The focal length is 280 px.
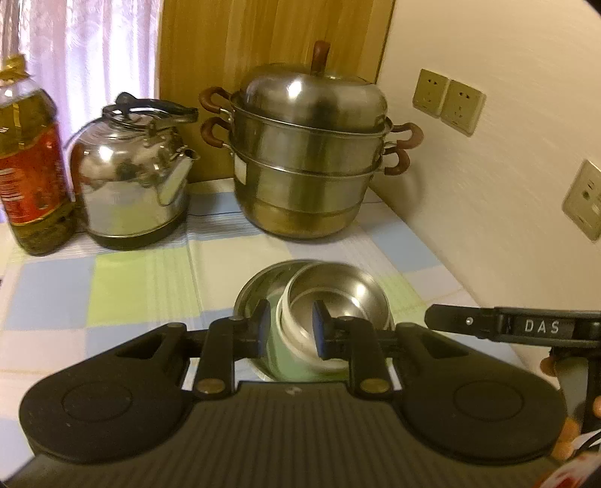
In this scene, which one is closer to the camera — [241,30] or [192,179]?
[241,30]

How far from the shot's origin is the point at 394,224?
1.985 feet

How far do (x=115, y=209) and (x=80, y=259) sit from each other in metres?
0.121

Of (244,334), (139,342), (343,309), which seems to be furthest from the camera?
(343,309)

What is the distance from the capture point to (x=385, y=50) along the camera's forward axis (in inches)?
22.07

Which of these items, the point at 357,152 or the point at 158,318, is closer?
the point at 158,318

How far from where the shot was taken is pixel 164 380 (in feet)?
0.190

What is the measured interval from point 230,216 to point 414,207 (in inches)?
15.91

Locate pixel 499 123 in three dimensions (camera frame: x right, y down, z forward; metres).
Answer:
(0.356, -0.198, 0.357)

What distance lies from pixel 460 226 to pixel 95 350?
649 mm

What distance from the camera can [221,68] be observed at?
475 millimetres

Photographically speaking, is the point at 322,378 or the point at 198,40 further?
the point at 198,40

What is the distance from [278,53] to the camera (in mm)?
496

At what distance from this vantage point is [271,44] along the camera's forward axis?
47.6cm

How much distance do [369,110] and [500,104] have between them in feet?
0.814

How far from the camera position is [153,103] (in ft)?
1.414

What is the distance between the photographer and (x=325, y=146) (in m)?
0.388

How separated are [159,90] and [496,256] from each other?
28.21 inches

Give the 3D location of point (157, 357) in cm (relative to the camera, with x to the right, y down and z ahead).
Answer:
(-3.8, 3.4, 6.7)

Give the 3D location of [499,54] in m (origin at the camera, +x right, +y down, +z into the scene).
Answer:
(0.359, -0.322, 0.306)

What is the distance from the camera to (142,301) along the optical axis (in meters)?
0.362

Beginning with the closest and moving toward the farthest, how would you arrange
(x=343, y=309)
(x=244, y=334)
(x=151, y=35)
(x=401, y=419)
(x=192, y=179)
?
(x=401, y=419) < (x=244, y=334) < (x=343, y=309) < (x=151, y=35) < (x=192, y=179)

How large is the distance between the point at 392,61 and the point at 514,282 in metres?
0.559
